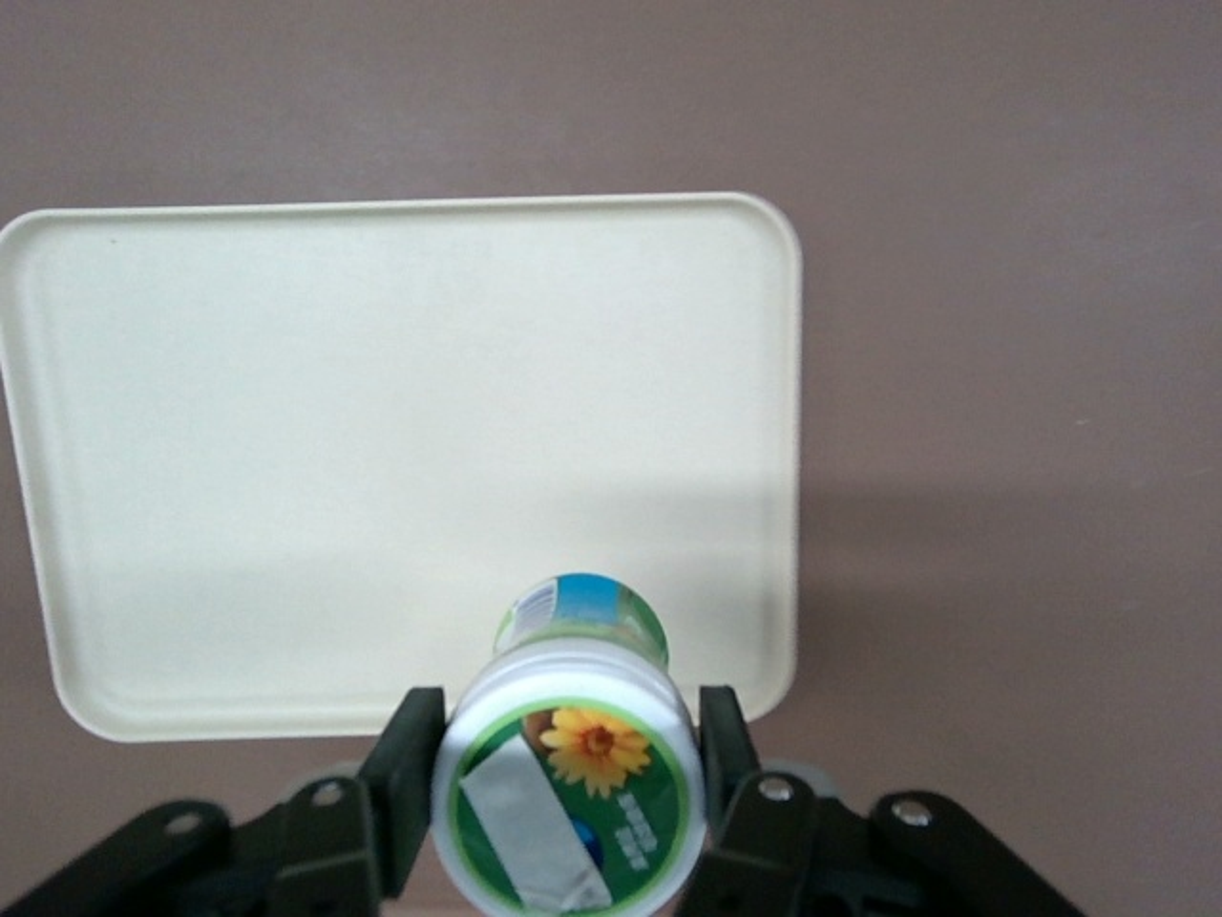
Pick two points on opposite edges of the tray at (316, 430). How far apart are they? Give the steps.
True size ≈ 39.0 cm
Edge pixels: (21, 477), (796, 457)
Size in the image = sqrt((796 - 21)^2 + (477 - 457)^2) = 775 px
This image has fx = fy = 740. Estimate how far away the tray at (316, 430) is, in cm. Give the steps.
Distance = focal length * true size / size in the image = 740 * 39.0 / 775 = 37.2 cm
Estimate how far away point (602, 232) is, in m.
0.354
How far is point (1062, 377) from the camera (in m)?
0.371
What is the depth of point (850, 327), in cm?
36.5
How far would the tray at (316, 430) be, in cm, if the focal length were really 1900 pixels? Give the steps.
Distance = focal length * true size / size in the image = 1900 * 39.0 / 775 = 95.6 cm
